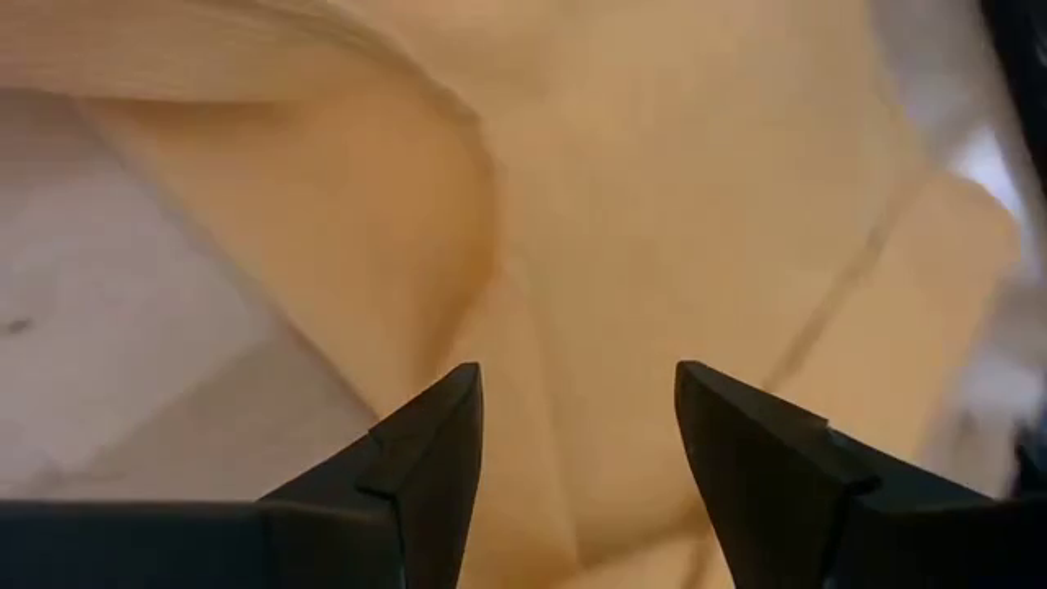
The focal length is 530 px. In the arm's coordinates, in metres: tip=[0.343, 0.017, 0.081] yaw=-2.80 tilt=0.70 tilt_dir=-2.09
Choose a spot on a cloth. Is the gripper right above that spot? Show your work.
Cloth: at (573, 190)
Spot straight below the gripper: (410, 373)
Error right in the picture ≈ 0.071 m
Error up in the picture ≈ 0.078 m
Picture right, in the arm's axes = (cos(yaw), sin(yaw)) = (cos(-2.80), sin(-2.80)) = (-0.942, -0.335)
Picture up, in the arm's axes = (-sin(yaw), cos(yaw)) = (0.335, -0.942)
Move = error right × picture right + error up × picture up = 0.071 × (-0.942, -0.335) + 0.078 × (0.335, -0.942) = (-0.041, -0.097) m
Goal = tip + move = (0.343, 0.017) + (-0.041, -0.097) = (0.302, -0.080) m
Distance to move = √((-0.041)² + (-0.097)²) = 0.105 m
Lined up (within 0.02 m)? 0.105 ≥ 0.02, so no
